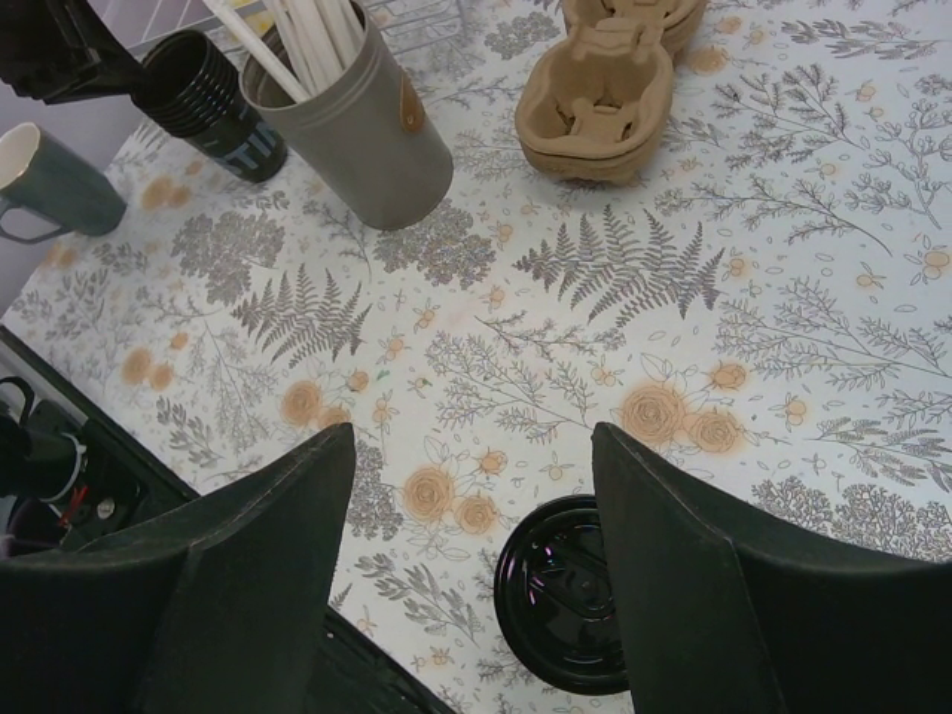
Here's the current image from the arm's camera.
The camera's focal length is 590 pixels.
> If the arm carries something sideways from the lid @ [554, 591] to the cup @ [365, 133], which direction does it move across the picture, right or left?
Left.
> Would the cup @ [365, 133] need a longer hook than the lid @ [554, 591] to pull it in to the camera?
Yes.
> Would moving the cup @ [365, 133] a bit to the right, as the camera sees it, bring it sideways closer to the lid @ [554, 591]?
Yes.
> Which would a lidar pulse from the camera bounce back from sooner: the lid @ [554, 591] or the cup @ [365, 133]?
The lid.
